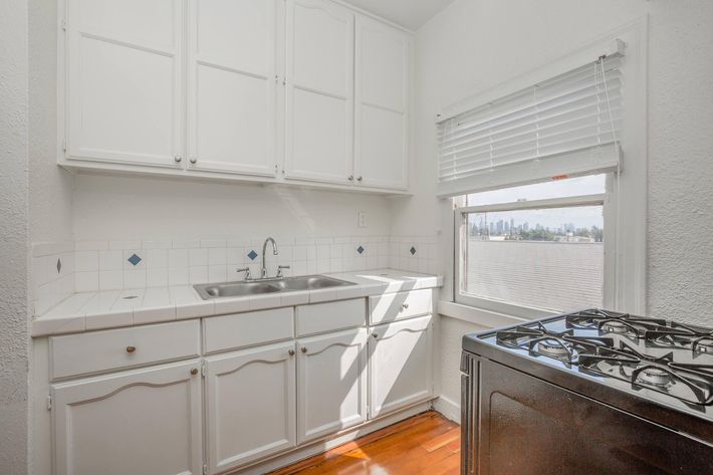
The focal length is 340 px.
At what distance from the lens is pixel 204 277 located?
6.72ft

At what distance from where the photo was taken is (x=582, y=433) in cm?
72

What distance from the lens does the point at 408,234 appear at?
2.60 m

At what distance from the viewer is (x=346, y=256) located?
2586mm

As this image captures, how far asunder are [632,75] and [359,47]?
1.52m

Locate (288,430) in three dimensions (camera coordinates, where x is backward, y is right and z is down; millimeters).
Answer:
(-1715, -343, 975)

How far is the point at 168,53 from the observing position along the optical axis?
165 centimetres

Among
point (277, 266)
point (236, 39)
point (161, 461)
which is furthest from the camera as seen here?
point (277, 266)

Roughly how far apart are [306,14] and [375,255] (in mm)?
1693

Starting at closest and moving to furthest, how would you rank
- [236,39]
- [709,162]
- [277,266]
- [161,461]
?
1. [709,162]
2. [161,461]
3. [236,39]
4. [277,266]

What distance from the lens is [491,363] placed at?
92 centimetres

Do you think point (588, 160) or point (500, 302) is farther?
point (500, 302)

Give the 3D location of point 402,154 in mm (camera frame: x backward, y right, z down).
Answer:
(-2465, 332, -606)

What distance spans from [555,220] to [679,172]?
1.74ft

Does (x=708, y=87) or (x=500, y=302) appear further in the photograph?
(x=500, y=302)

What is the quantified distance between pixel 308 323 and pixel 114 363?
82 cm

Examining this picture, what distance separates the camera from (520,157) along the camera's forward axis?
1.79m

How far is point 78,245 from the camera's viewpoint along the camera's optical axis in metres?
1.73

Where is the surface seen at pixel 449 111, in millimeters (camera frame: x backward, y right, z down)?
(-2207, 605, -817)

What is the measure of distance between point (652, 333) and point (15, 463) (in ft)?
6.81

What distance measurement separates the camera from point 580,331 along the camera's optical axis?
1027mm

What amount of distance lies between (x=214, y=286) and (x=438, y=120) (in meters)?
1.76
